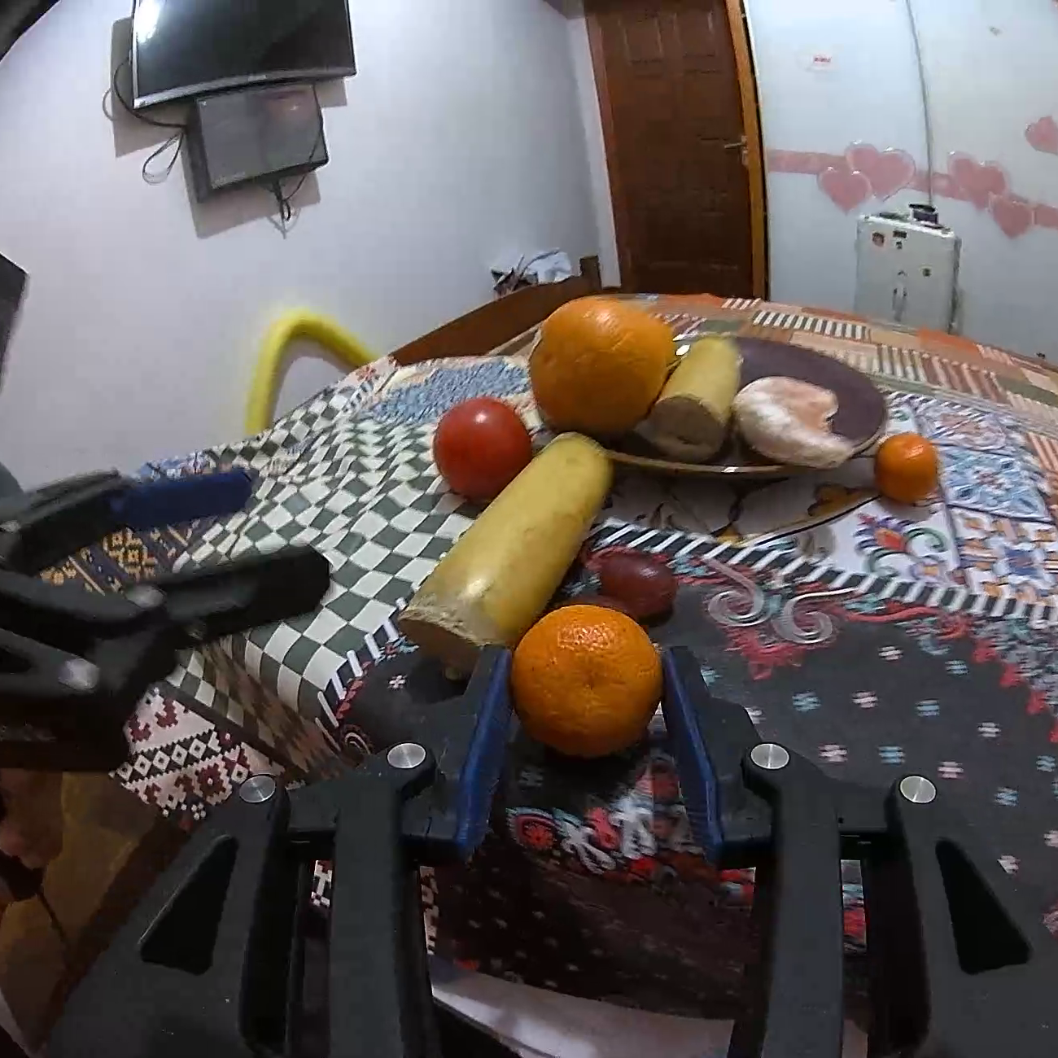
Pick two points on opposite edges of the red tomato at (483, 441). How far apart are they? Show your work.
Real span ≈ 4.7 cm
Edge pixels: (444, 481), (516, 409)
Span in the image = sqrt((516 - 444)^2 + (481 - 409)^2) = 102 px
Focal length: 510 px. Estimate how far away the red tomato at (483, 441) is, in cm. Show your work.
Depth = focal length * real span / span in the image = 510 * 4.7 / 102 = 23.5 cm
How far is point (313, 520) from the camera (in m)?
0.247
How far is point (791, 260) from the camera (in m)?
1.714
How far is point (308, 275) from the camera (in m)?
1.131
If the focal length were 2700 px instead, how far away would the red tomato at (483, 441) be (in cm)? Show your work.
Depth = focal length * real span / span in the image = 2700 * 4.7 / 102 = 124.4 cm
